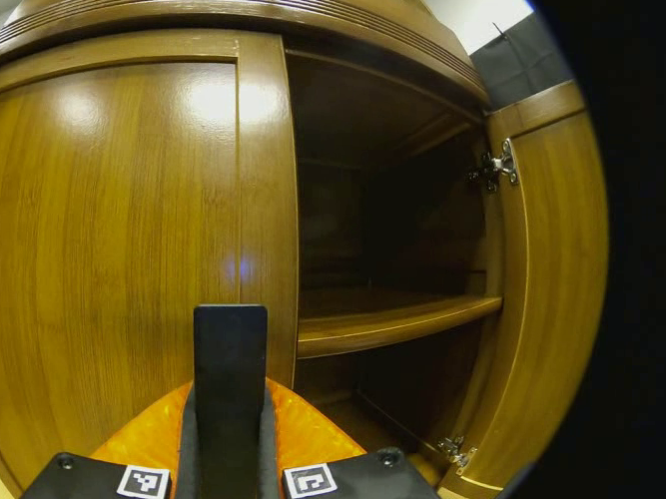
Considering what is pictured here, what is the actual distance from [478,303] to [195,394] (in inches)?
10.56

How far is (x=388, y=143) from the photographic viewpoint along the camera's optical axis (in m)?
0.400

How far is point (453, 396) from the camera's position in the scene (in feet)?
1.149

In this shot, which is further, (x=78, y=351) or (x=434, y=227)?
(x=434, y=227)

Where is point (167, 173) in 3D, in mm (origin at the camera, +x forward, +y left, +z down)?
(142, 82, -45)

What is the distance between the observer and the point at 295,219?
0.545 feet

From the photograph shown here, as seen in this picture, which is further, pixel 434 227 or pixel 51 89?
pixel 434 227

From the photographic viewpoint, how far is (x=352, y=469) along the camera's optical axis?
70mm

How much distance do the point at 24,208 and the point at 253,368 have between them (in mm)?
158

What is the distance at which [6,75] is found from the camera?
99mm

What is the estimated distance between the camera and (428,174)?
1.430 feet

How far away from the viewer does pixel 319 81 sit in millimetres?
229

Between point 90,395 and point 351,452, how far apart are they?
0.143 metres

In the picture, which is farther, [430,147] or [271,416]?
[430,147]

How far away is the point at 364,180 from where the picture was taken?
1.952 ft

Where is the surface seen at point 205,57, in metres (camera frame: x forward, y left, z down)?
(0.150, 0.066, -0.135)

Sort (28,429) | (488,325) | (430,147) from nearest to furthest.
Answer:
(28,429) → (488,325) → (430,147)

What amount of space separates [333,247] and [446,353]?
31.4 centimetres

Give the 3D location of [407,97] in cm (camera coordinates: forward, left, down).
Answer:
(26.7, -8.3, -15.8)

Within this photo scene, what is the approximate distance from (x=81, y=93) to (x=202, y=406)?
0.667 feet

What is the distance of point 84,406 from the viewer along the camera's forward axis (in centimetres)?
11.7

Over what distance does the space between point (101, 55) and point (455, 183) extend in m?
0.399

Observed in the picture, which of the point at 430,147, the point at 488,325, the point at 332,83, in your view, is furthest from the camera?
the point at 430,147
